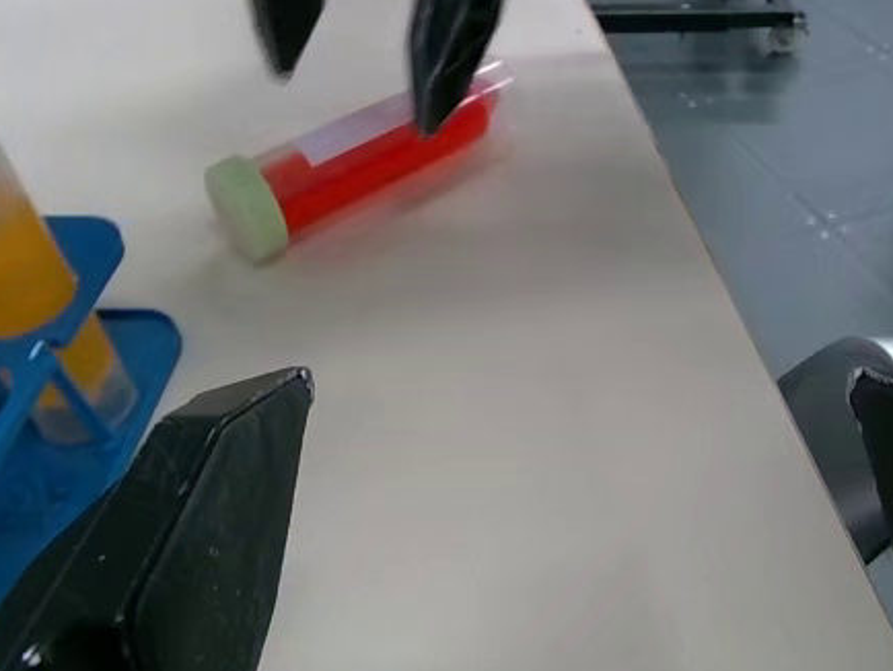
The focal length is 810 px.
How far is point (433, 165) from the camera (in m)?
0.304
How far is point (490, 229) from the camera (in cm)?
27.7
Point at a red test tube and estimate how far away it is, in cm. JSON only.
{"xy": [272, 196], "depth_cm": 25.5}
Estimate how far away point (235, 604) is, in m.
0.074
